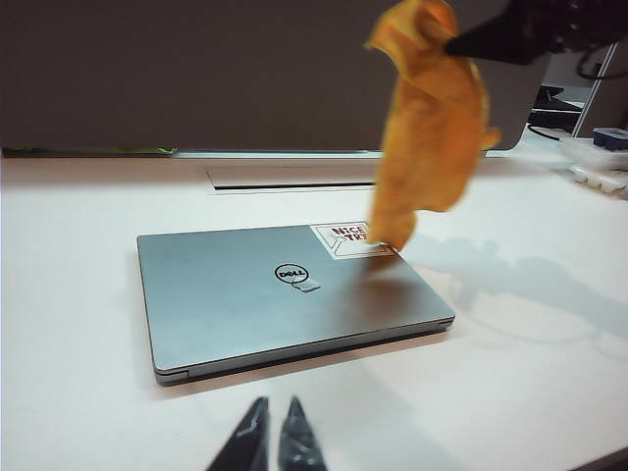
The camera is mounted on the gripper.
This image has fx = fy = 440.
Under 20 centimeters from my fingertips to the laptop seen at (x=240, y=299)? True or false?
false

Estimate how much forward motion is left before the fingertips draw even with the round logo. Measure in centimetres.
approximately 37.4 centimeters

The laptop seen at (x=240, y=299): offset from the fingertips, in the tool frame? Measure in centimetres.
left: 8.0 centimeters, down: 20.8 centimeters, forward: 31.5 centimeters

